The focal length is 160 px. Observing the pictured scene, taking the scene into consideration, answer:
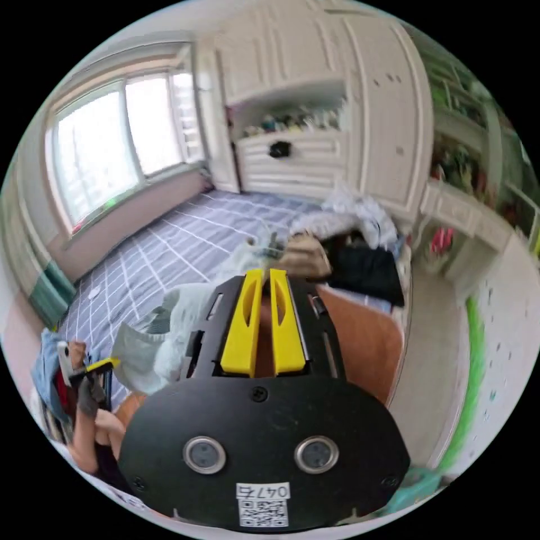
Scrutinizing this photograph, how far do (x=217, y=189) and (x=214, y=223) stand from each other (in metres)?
0.76

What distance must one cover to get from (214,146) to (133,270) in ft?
3.88

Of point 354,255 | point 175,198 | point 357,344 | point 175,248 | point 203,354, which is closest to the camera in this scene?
point 203,354

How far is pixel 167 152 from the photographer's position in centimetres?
120.6

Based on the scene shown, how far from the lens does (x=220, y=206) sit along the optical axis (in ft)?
3.91

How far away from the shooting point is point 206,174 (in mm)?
1387

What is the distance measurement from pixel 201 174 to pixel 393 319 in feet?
6.40

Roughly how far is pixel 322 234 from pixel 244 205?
2.418ft

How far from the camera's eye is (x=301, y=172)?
0.87 meters

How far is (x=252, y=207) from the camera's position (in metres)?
1.06

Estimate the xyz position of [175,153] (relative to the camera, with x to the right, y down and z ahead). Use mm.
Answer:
(-1093, -1374, 1285)

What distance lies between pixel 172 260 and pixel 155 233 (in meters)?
0.55

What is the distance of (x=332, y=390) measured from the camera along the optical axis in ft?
0.15

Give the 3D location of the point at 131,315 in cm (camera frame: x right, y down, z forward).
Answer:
(-58.8, 17.4, 49.4)

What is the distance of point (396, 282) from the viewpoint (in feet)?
1.53

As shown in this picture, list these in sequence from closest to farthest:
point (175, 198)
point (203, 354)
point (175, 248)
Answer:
point (203, 354)
point (175, 248)
point (175, 198)

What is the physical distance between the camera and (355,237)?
65.6 centimetres

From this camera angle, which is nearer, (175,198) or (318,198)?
(318,198)

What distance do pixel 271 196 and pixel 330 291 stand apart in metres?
0.94

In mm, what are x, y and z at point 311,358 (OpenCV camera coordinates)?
(17, 36, 61)

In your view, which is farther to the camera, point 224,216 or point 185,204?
point 185,204

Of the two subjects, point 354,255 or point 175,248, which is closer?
point 354,255

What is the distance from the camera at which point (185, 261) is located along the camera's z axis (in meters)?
0.72
